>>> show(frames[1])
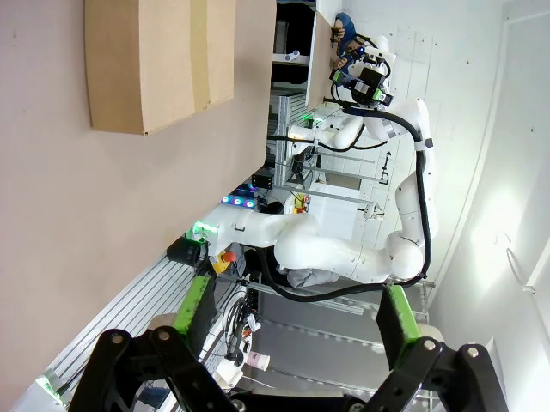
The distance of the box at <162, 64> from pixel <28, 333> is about 0.40 meters.
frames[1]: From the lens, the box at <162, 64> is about 0.34 meters away.
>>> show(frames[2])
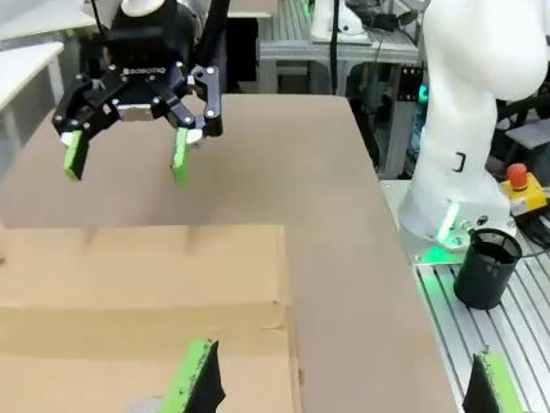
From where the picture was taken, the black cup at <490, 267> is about 0.62 meters away.
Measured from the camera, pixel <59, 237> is 0.40 meters away.
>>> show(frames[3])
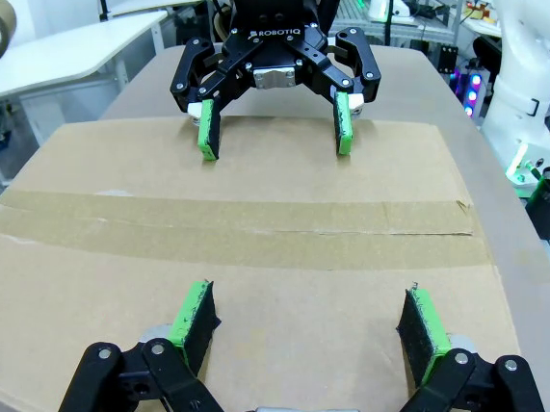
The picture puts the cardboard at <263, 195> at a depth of 0.21 meters.
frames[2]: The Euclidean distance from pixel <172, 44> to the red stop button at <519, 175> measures 0.67 meters.
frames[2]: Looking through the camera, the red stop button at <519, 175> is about 0.77 meters away.
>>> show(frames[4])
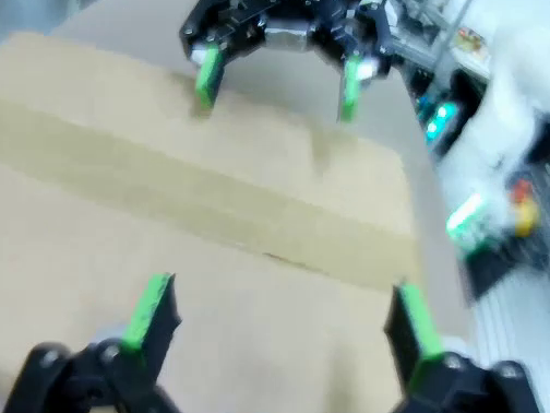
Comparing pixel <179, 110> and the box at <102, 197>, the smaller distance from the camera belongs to the box at <102, 197>.
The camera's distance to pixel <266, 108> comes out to 0.30 meters.
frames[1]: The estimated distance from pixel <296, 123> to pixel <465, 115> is 2.19 meters.
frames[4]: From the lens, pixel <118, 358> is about 0.09 meters away.
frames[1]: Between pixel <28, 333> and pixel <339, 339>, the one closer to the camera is pixel <28, 333>.
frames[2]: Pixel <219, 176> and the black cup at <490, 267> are 0.41 meters apart.
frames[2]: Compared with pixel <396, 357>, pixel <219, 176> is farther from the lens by 0.24 meters.
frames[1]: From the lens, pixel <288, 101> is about 1.76 meters away.
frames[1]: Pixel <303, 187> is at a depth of 2.33 meters.
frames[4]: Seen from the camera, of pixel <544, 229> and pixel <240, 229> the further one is pixel <544, 229>.
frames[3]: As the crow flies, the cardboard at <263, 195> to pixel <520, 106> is 0.53 meters.
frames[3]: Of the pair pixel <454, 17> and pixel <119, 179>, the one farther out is pixel <454, 17>.
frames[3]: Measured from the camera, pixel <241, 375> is 0.13 meters away.
